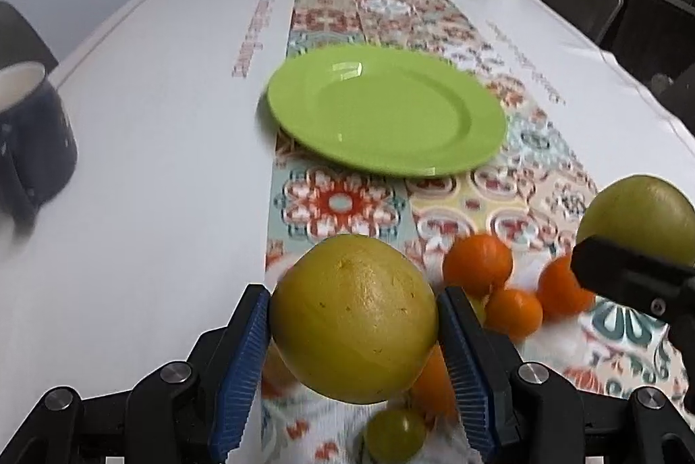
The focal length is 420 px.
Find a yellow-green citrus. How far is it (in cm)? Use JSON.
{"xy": [355, 328], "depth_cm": 9.7}
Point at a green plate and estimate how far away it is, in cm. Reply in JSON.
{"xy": [387, 112], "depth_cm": 37.6}
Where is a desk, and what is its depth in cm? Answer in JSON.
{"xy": [143, 109], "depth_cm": 35.2}
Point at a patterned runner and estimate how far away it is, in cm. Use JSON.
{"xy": [339, 203], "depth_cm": 28.9}
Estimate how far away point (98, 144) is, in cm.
30.7
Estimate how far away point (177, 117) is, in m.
0.35
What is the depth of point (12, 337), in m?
0.17
